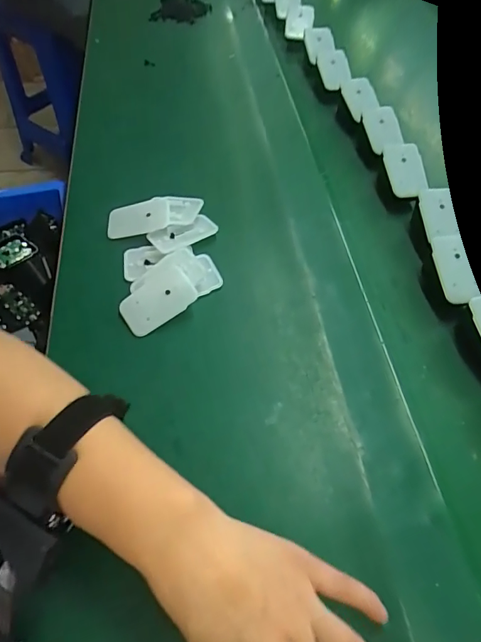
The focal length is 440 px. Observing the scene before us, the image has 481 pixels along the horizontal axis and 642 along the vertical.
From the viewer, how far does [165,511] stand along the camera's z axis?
24.0 centimetres

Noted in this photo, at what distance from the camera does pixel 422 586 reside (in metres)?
0.290

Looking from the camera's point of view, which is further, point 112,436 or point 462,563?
point 462,563

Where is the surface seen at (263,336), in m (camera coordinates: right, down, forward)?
(0.020, 0.014, 0.387)

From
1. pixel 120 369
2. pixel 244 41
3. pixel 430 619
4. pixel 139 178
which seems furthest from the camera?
pixel 139 178

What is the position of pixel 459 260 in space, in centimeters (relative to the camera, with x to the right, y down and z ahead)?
(20.1, -5.6, 40.2)

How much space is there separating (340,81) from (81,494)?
54.5 centimetres

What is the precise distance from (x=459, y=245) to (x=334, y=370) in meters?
0.172

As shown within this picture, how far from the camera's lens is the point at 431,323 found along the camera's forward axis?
399 mm

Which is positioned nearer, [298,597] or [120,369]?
[298,597]

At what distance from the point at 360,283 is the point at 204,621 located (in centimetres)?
30.4

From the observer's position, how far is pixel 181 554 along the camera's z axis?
9.24 inches

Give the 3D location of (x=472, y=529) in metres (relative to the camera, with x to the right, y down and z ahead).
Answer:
(0.163, 0.147, 0.308)

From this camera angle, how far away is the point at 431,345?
1.264 ft

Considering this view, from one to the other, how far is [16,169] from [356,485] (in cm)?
151.4

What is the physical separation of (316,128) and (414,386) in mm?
411

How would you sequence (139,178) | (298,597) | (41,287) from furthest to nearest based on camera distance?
(139,178) > (41,287) > (298,597)

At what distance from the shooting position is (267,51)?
2.158ft

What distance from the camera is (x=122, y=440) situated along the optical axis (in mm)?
262

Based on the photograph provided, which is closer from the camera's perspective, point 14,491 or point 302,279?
point 14,491

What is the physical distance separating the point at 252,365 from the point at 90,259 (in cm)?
21.4

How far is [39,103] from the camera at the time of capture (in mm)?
1353

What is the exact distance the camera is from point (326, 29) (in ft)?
1.980
